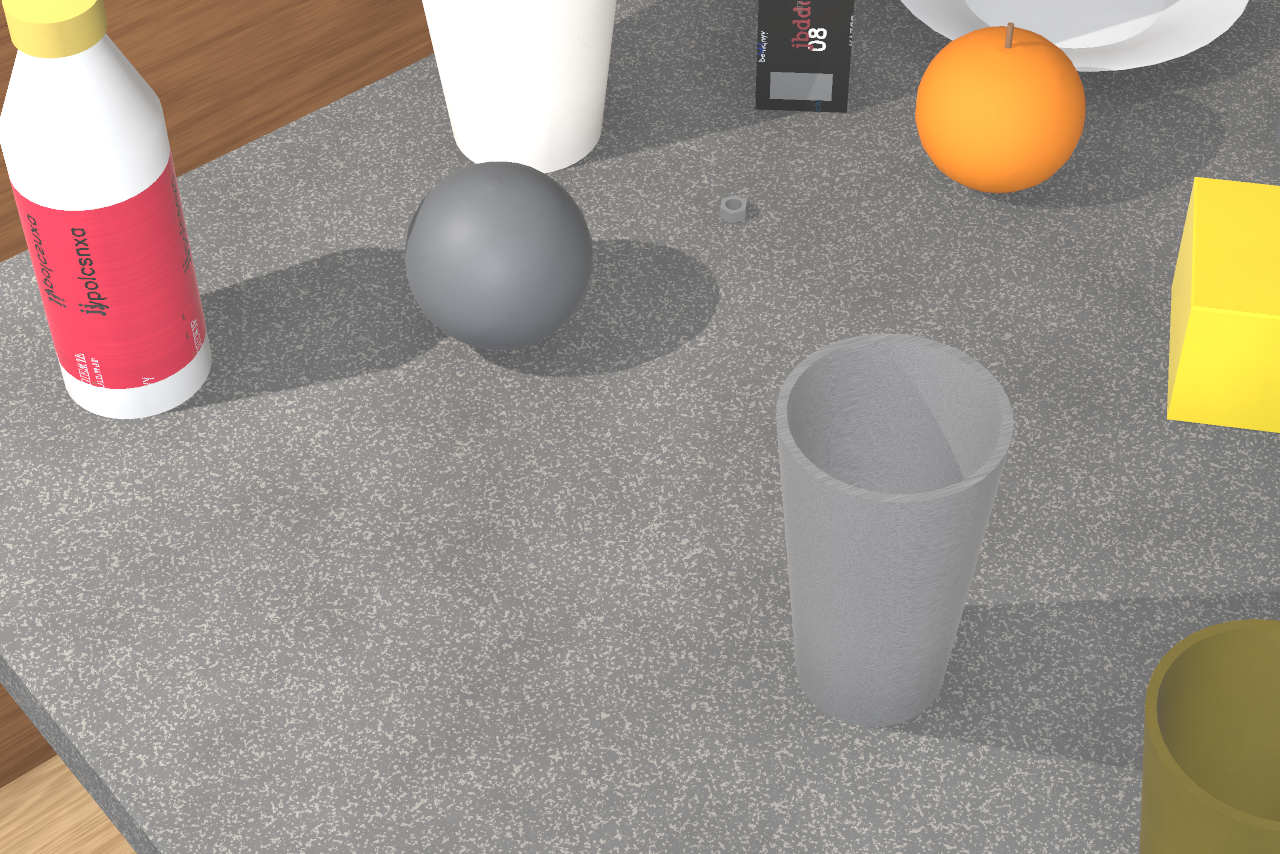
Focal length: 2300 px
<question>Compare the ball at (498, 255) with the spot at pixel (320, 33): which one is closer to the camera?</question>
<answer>The ball at (498, 255).</answer>
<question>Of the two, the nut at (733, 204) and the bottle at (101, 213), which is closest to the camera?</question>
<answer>The bottle.</answer>
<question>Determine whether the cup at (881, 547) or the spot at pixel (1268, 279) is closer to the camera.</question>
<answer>The cup at (881, 547).</answer>
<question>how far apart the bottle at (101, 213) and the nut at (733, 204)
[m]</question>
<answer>~0.253 m.</answer>
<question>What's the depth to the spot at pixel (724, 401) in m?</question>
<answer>~0.811 m.</answer>
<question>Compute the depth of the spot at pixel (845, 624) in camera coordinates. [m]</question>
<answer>~0.673 m.</answer>
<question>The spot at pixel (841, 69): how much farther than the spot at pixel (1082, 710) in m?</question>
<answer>~0.193 m.</answer>
